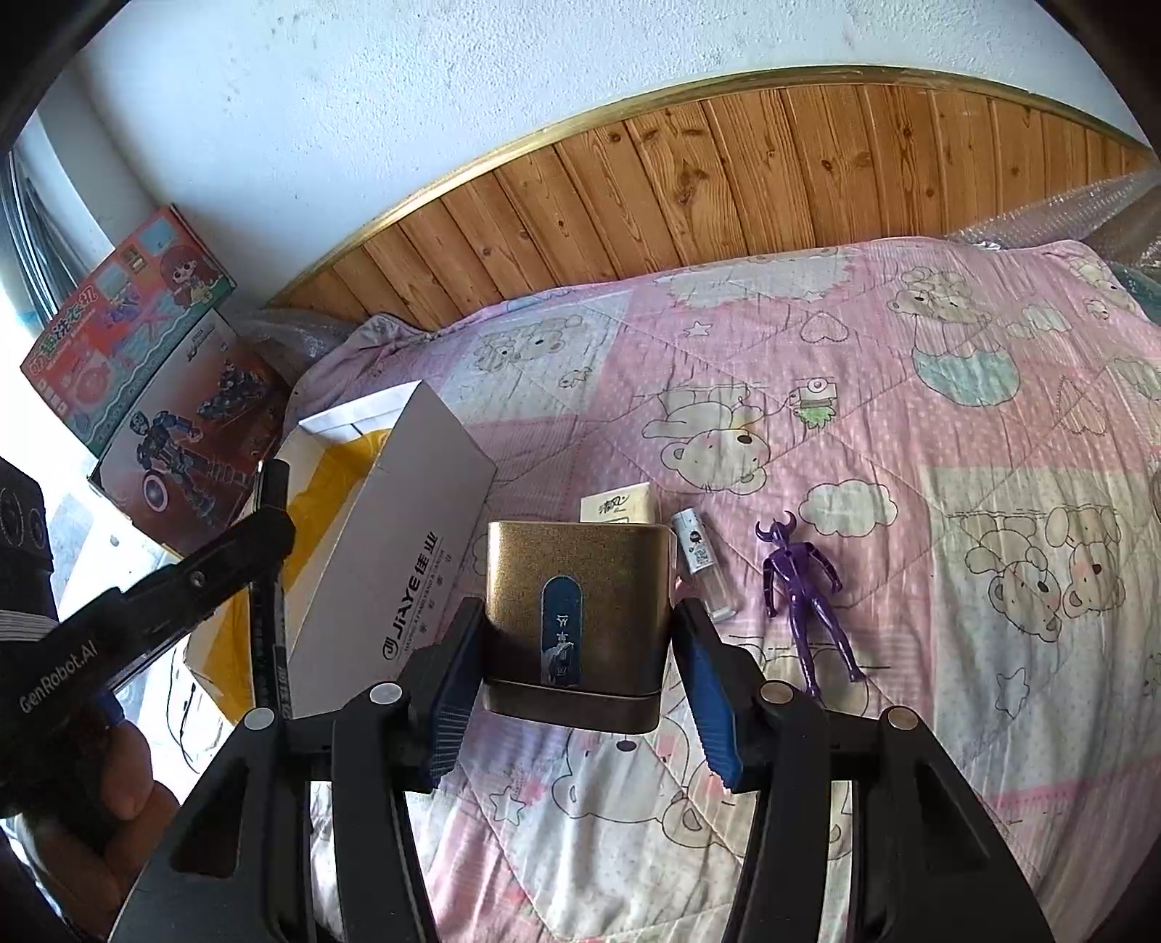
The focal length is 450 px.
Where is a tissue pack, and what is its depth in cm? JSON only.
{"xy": [621, 505], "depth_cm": 30.6}
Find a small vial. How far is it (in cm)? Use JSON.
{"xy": [701, 563], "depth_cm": 27.2}
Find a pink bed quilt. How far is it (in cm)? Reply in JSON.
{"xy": [944, 436], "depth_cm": 24.4}
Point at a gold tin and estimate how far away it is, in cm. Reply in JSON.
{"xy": [576, 617], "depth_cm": 10.0}
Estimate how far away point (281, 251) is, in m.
0.605
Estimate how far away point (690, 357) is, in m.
0.403
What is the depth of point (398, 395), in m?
0.358
